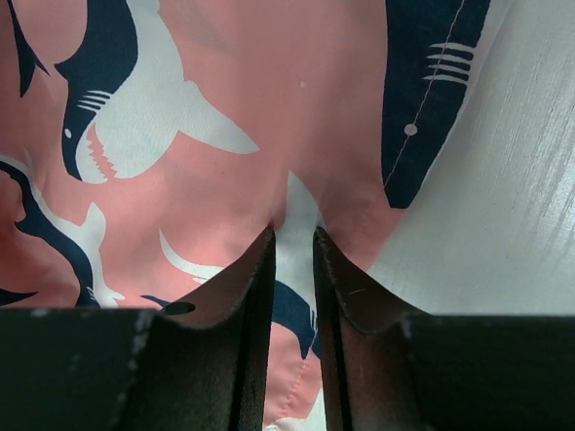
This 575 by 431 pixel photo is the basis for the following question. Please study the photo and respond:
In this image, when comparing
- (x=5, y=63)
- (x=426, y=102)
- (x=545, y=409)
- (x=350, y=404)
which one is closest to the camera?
(x=545, y=409)

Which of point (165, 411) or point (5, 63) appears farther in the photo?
point (5, 63)

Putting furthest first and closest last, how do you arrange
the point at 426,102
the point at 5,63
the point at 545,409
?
the point at 5,63, the point at 426,102, the point at 545,409

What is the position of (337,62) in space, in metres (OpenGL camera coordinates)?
(0.016, 0.048, -0.117)

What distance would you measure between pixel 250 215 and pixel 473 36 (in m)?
0.09

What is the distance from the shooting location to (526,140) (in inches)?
4.30

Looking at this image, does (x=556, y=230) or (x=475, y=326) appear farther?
(x=556, y=230)

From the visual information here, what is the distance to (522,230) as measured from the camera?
0.12m

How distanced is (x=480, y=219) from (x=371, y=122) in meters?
0.05

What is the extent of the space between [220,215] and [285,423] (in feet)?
0.39

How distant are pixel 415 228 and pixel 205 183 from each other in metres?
0.08

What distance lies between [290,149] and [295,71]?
0.03 metres

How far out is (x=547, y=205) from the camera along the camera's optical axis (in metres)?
0.11

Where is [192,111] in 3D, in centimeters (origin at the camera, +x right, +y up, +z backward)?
(-3.5, 3.9, -14.3)

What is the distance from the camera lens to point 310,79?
0.398 ft

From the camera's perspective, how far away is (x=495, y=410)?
29 mm

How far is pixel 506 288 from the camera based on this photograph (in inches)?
5.05

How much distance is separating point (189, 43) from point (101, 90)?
45 mm

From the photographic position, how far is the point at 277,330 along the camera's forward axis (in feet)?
0.56

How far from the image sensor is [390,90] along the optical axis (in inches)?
4.53

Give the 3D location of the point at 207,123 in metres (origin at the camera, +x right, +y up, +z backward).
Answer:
(-0.030, 0.035, -0.142)

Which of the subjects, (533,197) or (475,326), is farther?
(533,197)

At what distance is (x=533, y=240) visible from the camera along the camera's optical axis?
119 millimetres
